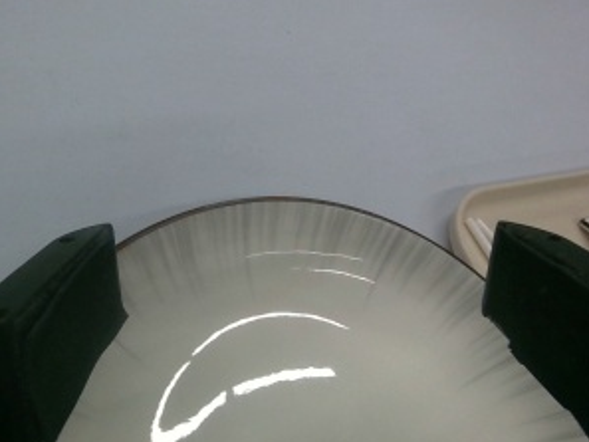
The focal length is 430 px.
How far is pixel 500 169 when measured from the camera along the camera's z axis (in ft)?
0.844

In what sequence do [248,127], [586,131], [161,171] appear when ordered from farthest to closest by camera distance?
1. [586,131]
2. [248,127]
3. [161,171]

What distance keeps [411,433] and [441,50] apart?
25.9 centimetres

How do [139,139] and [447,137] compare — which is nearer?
[139,139]

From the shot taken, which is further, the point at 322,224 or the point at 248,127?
the point at 248,127

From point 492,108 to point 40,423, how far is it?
0.994ft

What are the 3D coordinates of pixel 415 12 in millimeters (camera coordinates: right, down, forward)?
(92, -159, 333)

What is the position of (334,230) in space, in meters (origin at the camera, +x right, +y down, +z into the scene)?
(0.015, 0.004, 0.164)

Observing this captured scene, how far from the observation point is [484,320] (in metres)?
0.162

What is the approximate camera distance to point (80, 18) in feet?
0.738

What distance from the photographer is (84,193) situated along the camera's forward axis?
0.560ft

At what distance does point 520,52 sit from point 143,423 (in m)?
0.364

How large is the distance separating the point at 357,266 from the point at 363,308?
0.053ft

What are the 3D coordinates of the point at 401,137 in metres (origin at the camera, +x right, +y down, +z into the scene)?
(0.060, -0.047, 0.248)

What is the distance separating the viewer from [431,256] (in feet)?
0.545

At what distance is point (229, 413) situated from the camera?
5.62 inches

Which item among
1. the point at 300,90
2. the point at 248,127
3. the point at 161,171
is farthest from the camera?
the point at 300,90

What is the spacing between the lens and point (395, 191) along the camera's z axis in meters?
0.222

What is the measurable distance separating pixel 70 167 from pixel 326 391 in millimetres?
137

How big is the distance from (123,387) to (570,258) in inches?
5.05

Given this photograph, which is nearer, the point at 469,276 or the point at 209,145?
the point at 469,276

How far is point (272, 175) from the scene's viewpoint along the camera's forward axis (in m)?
0.205

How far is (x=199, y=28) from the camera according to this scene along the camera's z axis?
9.80 inches
